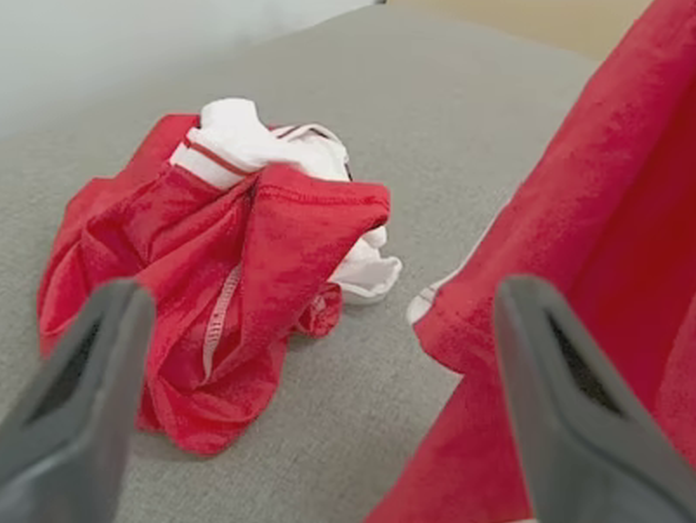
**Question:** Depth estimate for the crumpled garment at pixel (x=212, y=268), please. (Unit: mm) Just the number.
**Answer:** 391

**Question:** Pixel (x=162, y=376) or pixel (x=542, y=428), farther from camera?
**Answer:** pixel (x=162, y=376)

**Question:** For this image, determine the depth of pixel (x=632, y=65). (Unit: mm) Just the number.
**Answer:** 255

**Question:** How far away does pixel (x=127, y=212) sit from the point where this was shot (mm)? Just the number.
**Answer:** 396

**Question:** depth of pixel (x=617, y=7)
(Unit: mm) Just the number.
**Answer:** 1395

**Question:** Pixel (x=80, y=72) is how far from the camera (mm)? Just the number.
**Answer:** 859

